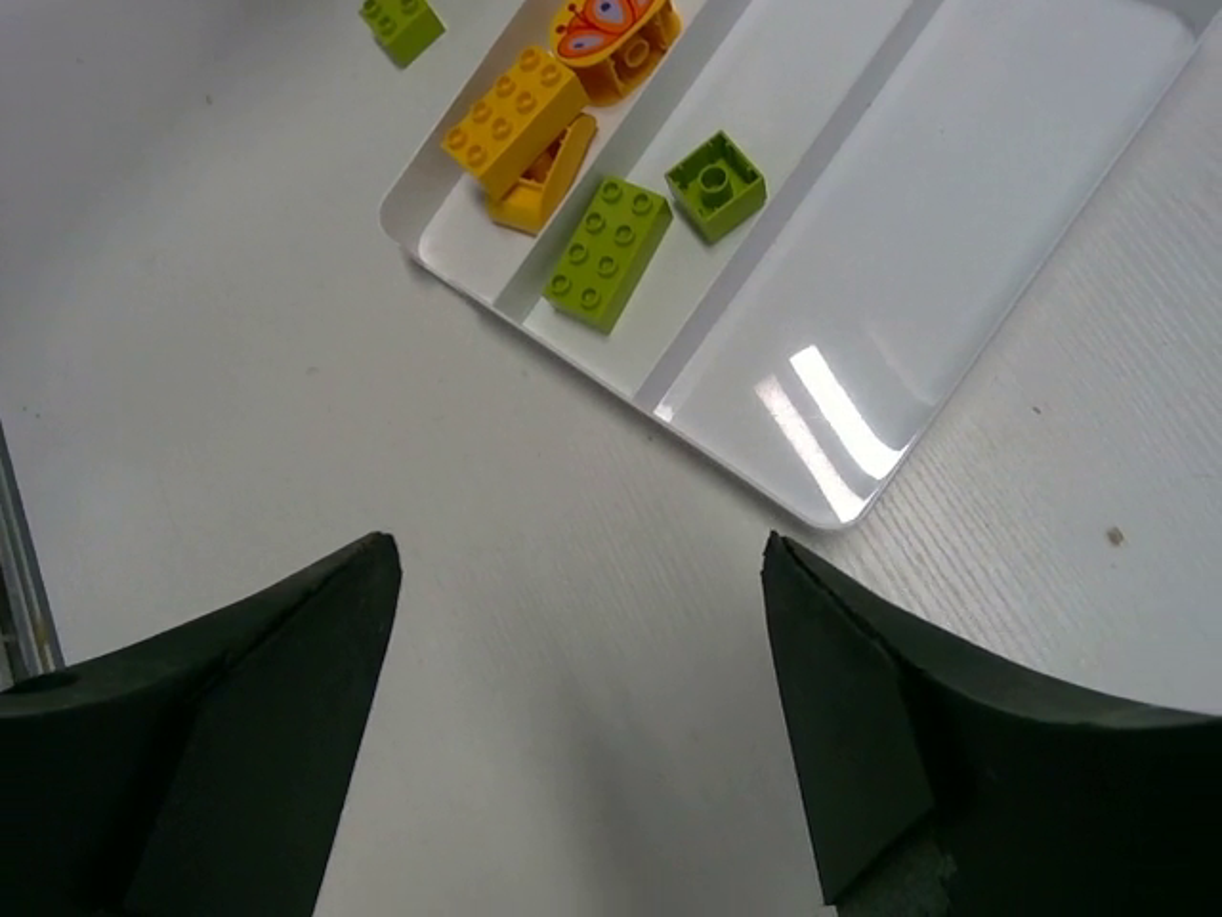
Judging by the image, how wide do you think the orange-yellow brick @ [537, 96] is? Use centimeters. About 3.5 centimeters.
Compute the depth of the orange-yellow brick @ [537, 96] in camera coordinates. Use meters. Roughly 0.332 meters.
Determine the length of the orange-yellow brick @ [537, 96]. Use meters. I'd guess 0.062 meters.
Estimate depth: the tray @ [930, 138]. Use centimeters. Estimated at 32.4 centimeters.
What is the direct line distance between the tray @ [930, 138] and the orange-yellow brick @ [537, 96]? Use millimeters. I'd say 174 millimeters.
